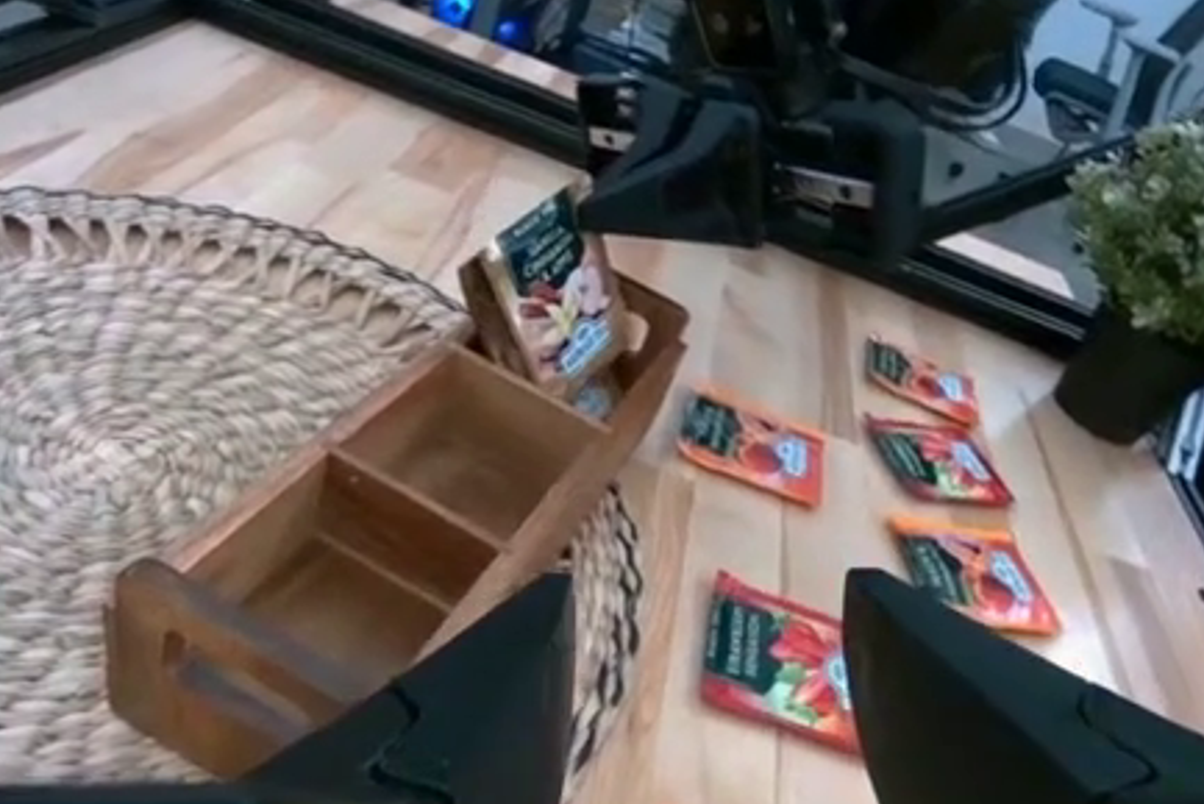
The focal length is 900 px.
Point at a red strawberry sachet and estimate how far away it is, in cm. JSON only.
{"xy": [774, 644], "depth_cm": 35.3}
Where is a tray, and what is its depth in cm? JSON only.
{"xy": [421, 510], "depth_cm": 27.9}
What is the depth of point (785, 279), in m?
0.622
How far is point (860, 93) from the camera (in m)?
0.398
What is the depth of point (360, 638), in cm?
28.6
